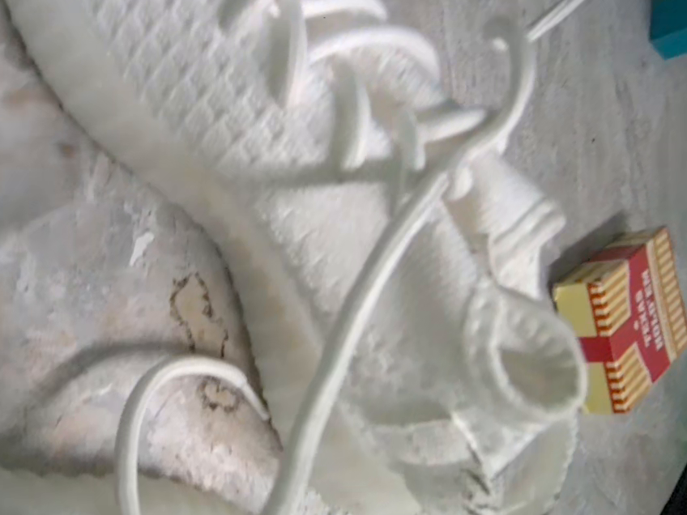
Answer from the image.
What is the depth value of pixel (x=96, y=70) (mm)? That's 124 mm.
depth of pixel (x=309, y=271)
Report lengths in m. Its depth is about 0.136 m.
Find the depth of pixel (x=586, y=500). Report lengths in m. Around 0.330 m.
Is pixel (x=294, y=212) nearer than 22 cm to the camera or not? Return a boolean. true
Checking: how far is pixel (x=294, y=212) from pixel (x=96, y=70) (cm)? Around 5.8 cm, point to point.
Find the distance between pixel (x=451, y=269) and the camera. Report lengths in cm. 13.3 cm or so.
